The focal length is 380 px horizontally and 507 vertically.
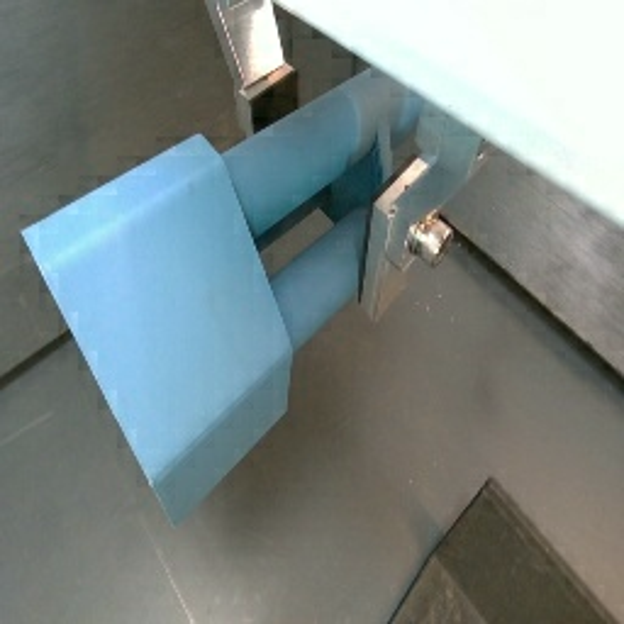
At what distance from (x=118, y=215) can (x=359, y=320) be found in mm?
191

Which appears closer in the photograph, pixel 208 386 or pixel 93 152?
pixel 208 386

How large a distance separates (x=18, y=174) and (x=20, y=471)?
122 mm

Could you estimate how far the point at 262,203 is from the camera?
0.337 ft

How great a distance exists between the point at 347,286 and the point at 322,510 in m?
0.111

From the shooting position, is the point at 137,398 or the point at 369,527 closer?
the point at 137,398

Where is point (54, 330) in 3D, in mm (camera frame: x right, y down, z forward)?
(-150, 8, 225)

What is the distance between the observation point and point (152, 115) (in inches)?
9.51

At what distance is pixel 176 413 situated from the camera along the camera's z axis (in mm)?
85

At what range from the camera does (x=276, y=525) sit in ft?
0.640

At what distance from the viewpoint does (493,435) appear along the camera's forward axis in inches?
8.76

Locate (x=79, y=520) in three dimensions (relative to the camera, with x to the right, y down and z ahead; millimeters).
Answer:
(-115, 79, 191)

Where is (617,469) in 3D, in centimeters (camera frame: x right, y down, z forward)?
(18.1, 6.8, 21.8)

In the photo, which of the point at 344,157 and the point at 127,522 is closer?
the point at 344,157

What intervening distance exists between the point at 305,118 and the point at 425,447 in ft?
0.531

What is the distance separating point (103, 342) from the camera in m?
0.078

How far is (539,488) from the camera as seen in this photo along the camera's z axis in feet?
0.690

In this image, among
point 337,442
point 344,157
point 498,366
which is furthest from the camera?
point 498,366

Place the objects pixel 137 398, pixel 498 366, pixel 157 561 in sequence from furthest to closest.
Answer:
pixel 498 366, pixel 157 561, pixel 137 398

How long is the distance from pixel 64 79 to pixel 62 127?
0.021 meters

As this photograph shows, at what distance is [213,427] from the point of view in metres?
0.091

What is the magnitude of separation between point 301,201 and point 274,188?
1.2cm

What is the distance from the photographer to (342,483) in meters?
0.206
